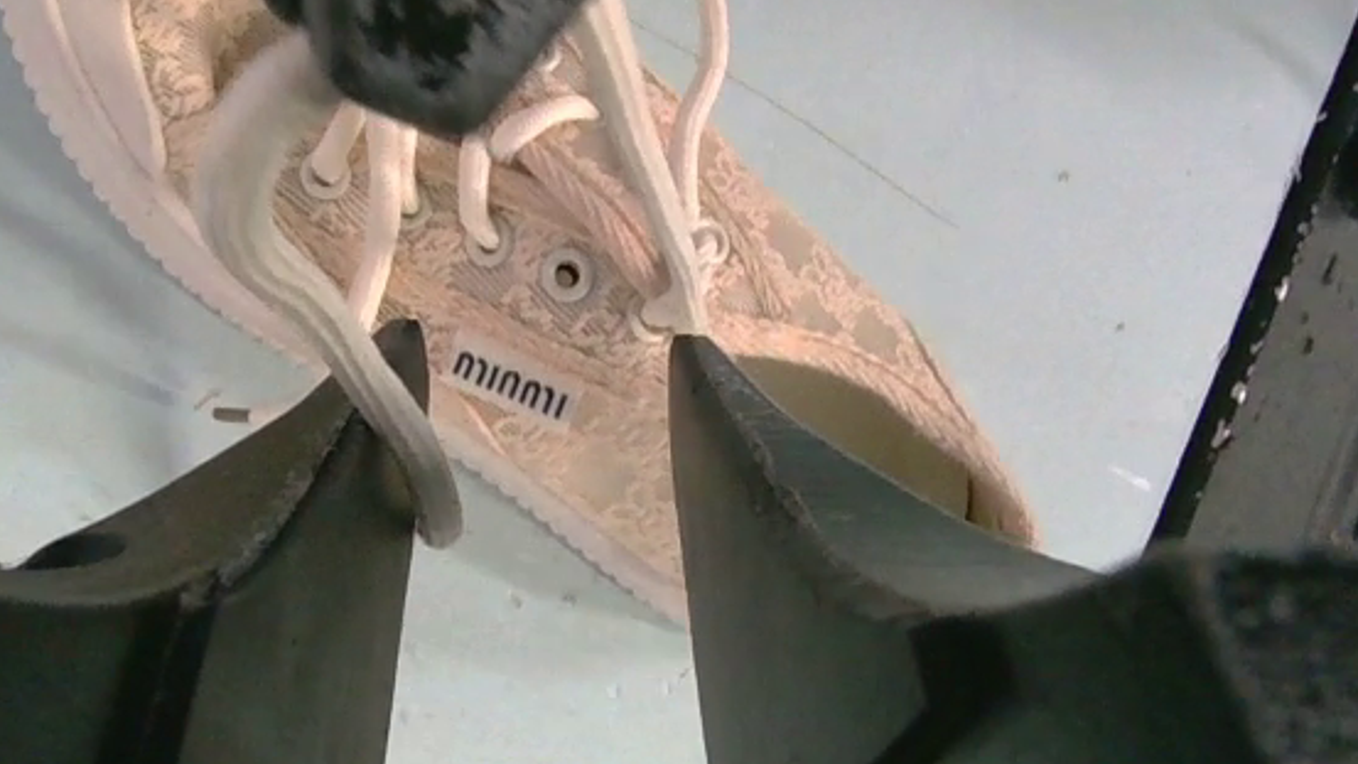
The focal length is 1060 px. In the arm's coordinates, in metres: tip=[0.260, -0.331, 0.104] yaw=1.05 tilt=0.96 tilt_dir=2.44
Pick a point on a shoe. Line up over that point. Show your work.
Shoe: at (566, 239)
Going straight down, the gripper lands at: (487, 340)
Offset right in the image ~ 0.012 m
Offset up in the image ~ 0.017 m
Image right, in the arm's axes = (cos(yaw), sin(yaw)) = (cos(1.05), sin(1.05)) = (0.498, 0.867)
Image up, in the arm's axes = (-sin(yaw), cos(yaw)) = (-0.867, 0.498)
Move = offset right * image right + offset up * image up = 0.012 * (0.498, 0.867) + 0.017 * (-0.867, 0.498) = (-0.009, 0.019) m
Goal = tip + move = (0.260, -0.331) + (-0.009, 0.019) = (0.251, -0.312) m
Distance to move = sqrt((-0.009)**2 + 0.019**2) = 0.021 m
Lined up before moving (within 0.02 m)? 0.021 >= 0.02, so no
